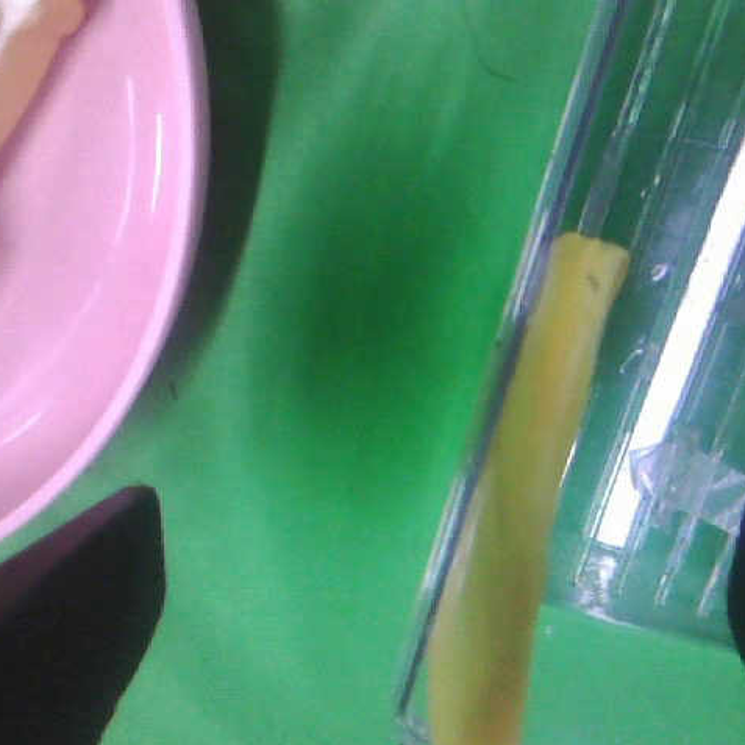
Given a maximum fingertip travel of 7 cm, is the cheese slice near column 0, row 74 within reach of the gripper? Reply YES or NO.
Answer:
NO
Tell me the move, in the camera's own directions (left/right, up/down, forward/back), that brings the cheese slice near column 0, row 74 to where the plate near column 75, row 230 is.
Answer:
0.2 cm to the right / 2.5 cm down / 2.4 cm forward
